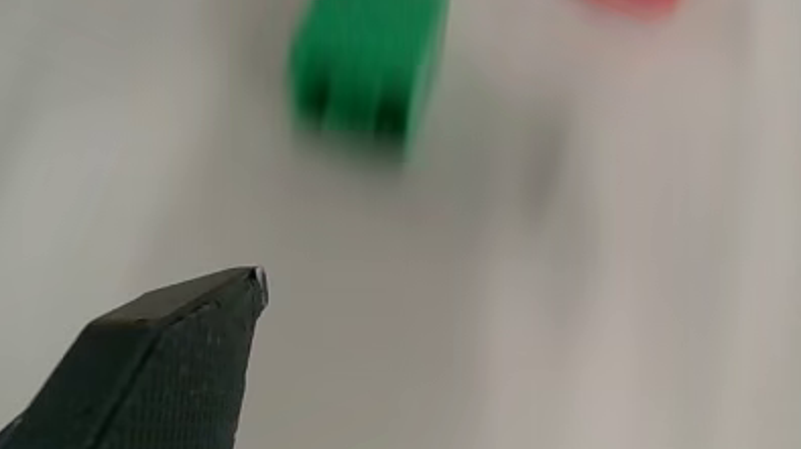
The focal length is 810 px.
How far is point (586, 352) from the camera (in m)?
0.195
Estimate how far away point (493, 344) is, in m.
0.193
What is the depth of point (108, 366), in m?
0.070
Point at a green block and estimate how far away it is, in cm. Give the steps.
Pixel: (362, 63)
Edge pixels: (301, 23), (436, 61)
Apparent size = √((436 - 301)² + (61 - 23)²) = 140 px
Physical size ≈ 3.4 cm
Depth = focal length · physical size / apparent size = 810 · 3.4 / 140 = 19.7 cm
